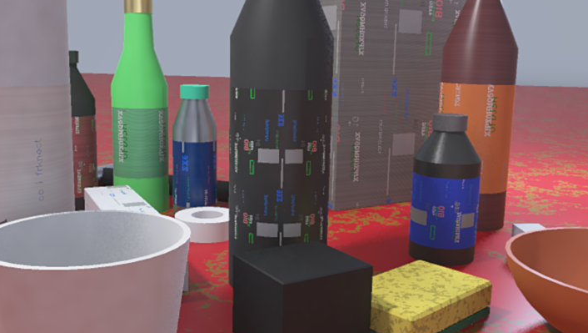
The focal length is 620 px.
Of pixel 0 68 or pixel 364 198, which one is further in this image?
pixel 364 198

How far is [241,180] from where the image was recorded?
1.464 feet

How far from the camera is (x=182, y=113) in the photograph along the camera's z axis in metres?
0.644

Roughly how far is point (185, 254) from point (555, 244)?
310 millimetres

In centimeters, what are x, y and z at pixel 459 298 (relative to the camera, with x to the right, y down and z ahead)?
(10.6, 8.4, 39.8)

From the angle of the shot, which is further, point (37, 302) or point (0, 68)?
point (0, 68)

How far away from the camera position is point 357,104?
0.705 meters

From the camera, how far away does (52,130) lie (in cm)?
32.0

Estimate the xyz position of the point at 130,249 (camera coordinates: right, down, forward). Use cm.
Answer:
(-8.2, 4.2, 31.3)

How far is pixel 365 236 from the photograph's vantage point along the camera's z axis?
2.017ft

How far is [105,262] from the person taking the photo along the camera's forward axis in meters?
0.314

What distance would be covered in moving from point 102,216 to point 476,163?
32.9 cm

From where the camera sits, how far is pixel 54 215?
1.000 ft

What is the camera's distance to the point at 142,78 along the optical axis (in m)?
0.655

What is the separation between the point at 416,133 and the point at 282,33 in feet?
1.235

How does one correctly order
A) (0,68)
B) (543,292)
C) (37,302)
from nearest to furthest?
(37,302) < (0,68) < (543,292)

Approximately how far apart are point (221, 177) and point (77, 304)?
66.3 cm
